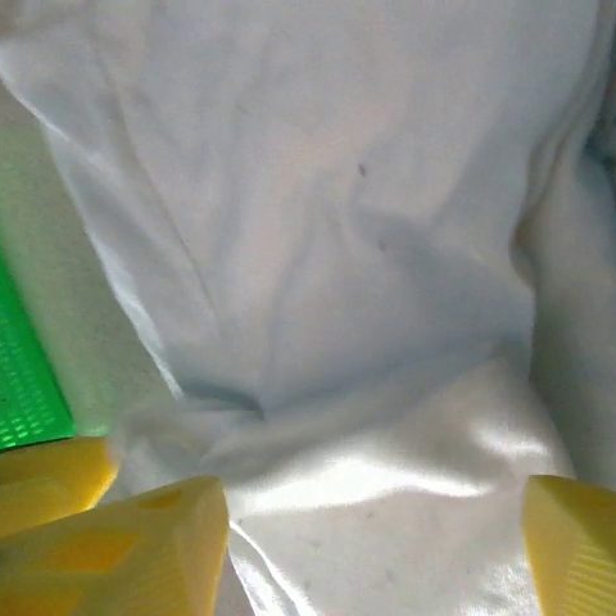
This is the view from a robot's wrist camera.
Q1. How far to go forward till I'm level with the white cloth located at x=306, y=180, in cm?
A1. 9.8

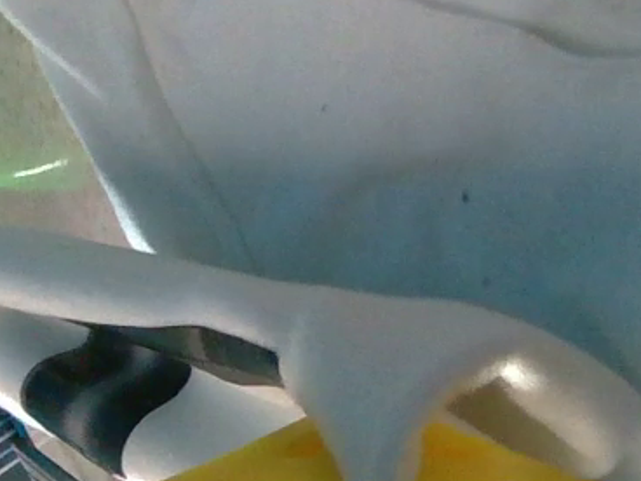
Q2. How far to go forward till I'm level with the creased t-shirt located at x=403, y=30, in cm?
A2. 9.9

